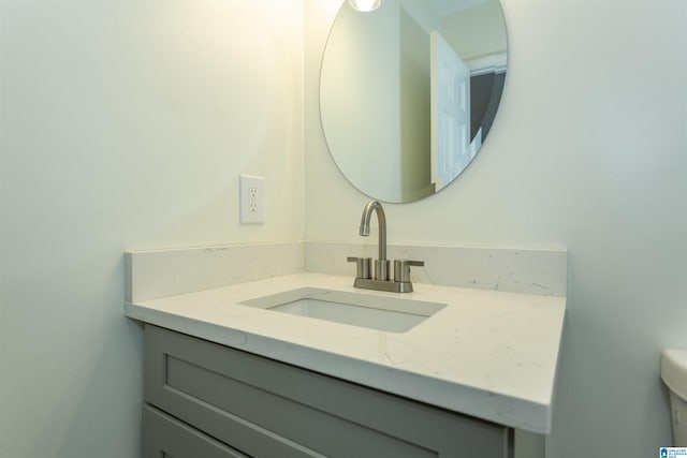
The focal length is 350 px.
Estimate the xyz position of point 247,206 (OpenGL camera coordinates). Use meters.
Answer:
(-0.27, 0.06, -0.97)

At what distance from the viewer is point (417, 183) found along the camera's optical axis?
0.98m

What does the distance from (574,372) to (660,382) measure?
0.15m

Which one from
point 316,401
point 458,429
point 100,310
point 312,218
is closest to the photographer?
point 458,429

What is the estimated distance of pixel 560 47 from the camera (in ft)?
2.65

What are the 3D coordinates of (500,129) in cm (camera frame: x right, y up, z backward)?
(39, 25, -87)

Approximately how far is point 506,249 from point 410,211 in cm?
27

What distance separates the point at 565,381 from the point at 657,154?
53 cm

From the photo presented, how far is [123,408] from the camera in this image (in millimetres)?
720

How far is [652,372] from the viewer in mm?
732

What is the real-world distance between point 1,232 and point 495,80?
104cm

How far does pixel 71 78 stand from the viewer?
2.09 ft

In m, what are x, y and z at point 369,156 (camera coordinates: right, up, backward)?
(0.08, 0.22, -1.07)

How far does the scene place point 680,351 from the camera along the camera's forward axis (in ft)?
2.30

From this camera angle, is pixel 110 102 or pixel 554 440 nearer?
pixel 110 102

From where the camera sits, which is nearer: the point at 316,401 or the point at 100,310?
the point at 316,401

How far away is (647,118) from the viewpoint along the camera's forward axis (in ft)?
2.39

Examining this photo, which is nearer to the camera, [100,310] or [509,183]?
[100,310]

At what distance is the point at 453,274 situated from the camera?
0.91 m

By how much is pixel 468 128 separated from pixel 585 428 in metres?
0.75

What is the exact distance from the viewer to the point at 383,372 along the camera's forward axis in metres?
0.40

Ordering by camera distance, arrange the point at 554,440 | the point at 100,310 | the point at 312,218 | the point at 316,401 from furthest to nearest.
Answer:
the point at 312,218 > the point at 554,440 > the point at 100,310 > the point at 316,401

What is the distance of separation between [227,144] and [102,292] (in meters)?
0.45
